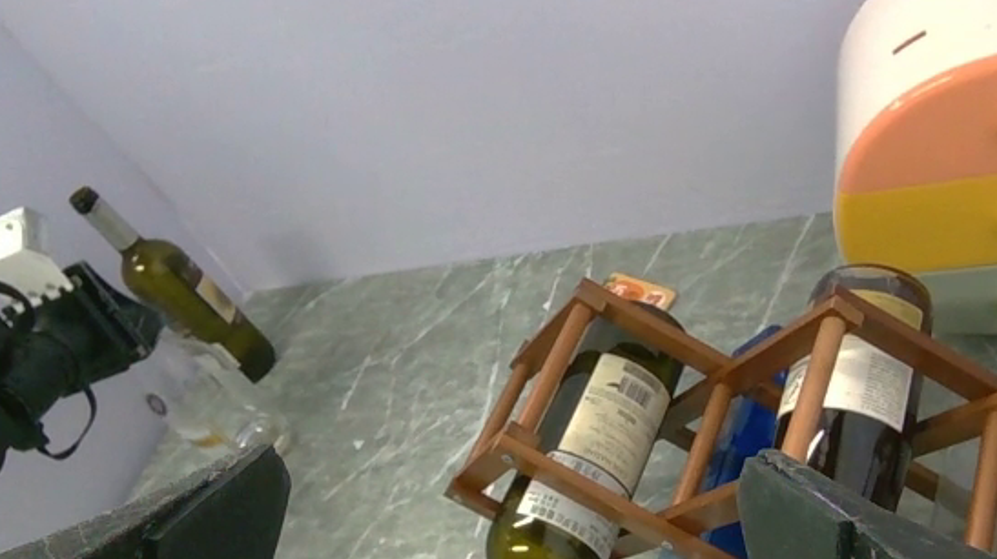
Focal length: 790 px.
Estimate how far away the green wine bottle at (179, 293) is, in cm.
87.1
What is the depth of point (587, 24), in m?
0.70
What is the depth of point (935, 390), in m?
0.47
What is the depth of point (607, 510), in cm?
44.6
